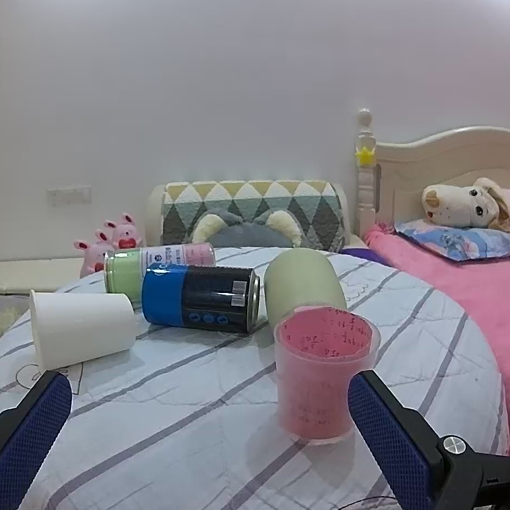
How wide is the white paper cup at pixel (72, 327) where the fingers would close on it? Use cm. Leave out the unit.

5.6

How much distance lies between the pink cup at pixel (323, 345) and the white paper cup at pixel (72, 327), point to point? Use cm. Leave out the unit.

19.0

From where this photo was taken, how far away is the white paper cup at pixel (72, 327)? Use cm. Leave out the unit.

25.2

